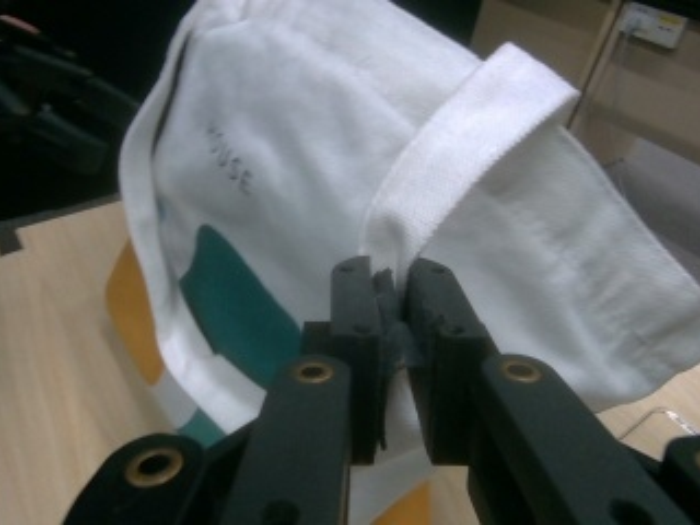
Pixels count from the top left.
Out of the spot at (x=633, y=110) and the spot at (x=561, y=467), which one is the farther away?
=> spot at (x=633, y=110)
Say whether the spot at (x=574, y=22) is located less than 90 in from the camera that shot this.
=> yep
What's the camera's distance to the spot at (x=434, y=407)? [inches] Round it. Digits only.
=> 3
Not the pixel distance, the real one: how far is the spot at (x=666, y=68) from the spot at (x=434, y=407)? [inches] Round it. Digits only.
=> 65
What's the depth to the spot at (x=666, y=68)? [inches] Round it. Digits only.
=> 53
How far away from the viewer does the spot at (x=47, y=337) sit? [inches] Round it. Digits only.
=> 15
